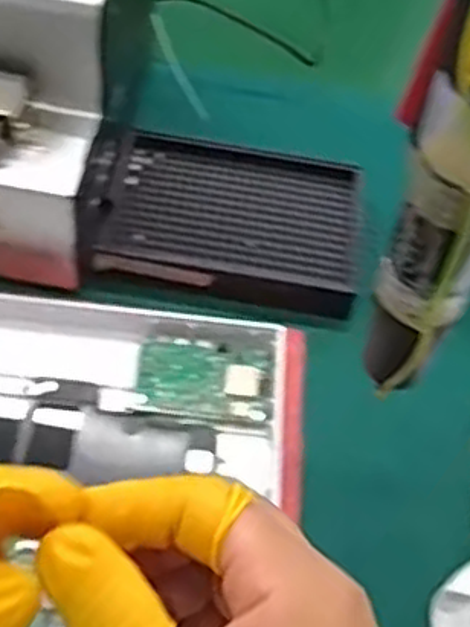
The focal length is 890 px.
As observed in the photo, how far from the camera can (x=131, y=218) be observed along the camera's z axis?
0.473 meters

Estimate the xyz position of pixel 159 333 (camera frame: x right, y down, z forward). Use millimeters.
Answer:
(-37, 9, 439)

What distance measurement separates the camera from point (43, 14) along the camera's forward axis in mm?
381

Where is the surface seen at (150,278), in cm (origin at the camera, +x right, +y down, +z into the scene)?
(-4.4, -1.9, 46.5)

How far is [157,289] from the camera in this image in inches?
18.24

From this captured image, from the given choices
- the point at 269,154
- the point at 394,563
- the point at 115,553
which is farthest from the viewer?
the point at 269,154

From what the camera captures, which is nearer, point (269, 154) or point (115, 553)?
point (115, 553)

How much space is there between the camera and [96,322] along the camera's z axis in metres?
0.439

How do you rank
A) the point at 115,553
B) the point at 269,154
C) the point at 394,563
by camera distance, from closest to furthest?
the point at 115,553, the point at 394,563, the point at 269,154

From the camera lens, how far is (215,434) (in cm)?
42.0

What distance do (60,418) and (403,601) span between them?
6.63 inches

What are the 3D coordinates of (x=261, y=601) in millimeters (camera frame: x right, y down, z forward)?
(7, 71, 235)

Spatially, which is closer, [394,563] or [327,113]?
[394,563]

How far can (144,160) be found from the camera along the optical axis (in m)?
0.494

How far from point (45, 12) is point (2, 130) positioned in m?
0.057

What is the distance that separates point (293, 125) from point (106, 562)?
33.6cm

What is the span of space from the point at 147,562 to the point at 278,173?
0.877 ft

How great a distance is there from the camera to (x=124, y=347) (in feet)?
1.426

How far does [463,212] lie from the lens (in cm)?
26.9

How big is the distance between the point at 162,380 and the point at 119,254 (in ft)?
0.251

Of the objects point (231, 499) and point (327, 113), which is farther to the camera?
point (327, 113)

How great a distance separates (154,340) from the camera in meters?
0.438

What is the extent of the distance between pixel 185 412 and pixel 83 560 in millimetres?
181
